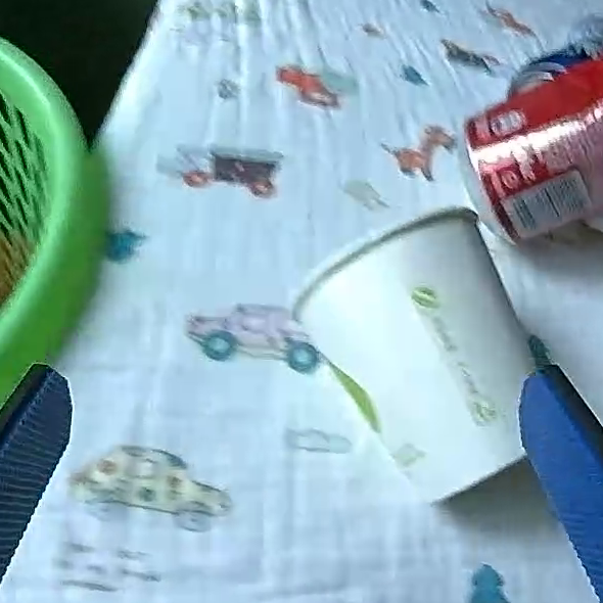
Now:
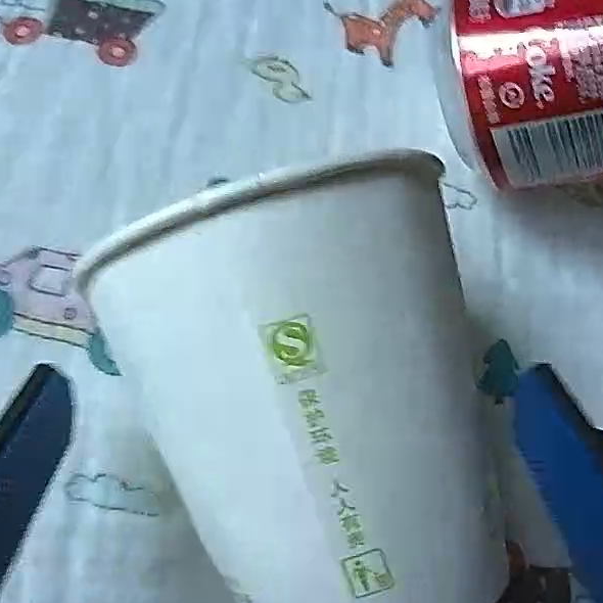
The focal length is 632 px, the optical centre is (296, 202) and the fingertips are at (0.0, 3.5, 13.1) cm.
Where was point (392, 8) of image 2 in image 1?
[425, 142]
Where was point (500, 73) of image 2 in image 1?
[501, 169]
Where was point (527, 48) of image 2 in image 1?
[515, 151]
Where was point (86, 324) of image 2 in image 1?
[284, 345]
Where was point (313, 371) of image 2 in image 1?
[438, 307]
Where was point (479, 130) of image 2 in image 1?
[495, 204]
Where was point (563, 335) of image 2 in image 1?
[573, 332]
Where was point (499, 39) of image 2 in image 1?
[497, 148]
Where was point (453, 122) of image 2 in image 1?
[478, 204]
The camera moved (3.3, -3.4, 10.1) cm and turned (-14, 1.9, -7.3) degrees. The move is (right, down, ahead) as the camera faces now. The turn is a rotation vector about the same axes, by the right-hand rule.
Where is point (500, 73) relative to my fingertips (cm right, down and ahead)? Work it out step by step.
Same point in image 1: (501, 169)
Lens distortion: too large to triangulate
Depth ≈ 14.9 cm
Right of the camera ≈ 5.1 cm
Down from the camera ≈ -3.2 cm
Offset = (right, down, depth) - fingertips = (5.1, -3.2, 14.9) - (0.0, 3.5, 13.1) = (5.1, -6.7, 1.8) cm
Between the fingers? no
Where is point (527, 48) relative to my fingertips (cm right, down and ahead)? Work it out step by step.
Same point in image 1: (515, 151)
Lens distortion: too large to triangulate
Depth ≈ 14.6 cm
Right of the camera ≈ 5.7 cm
Down from the camera ≈ -3.8 cm
Offset = (right, down, depth) - fingertips = (5.7, -3.8, 14.6) - (0.0, 3.5, 13.1) = (5.7, -7.3, 1.5) cm
Between the fingers? no
